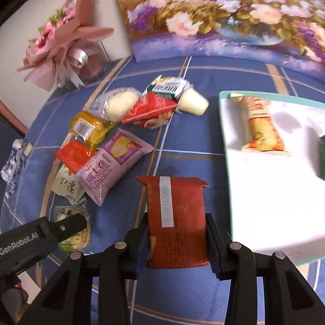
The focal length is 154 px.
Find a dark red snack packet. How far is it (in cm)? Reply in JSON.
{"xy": [177, 220], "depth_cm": 10.1}
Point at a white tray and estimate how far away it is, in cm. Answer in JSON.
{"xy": [298, 220], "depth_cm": 13.6}
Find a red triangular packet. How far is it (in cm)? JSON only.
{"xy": [150, 110], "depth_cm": 18.1}
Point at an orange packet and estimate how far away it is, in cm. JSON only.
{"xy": [75, 155], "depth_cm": 22.0}
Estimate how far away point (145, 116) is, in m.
0.182
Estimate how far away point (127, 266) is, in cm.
6.6
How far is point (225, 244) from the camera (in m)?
0.080
